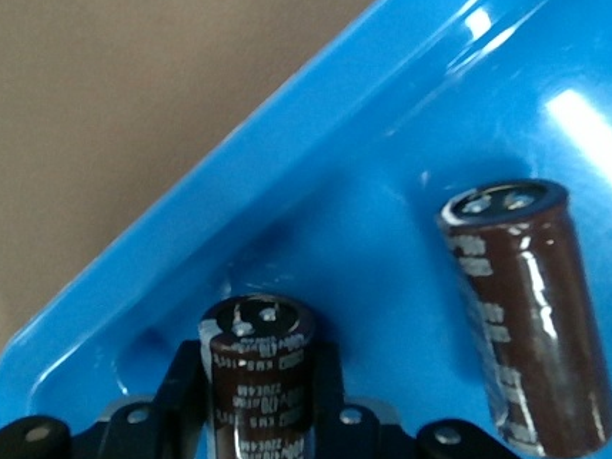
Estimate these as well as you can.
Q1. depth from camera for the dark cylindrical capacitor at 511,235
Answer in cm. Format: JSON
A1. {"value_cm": 11.4}

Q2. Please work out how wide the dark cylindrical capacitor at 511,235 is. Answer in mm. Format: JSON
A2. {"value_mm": 25}

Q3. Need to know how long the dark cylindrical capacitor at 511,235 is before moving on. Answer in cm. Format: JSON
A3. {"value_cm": 6.4}

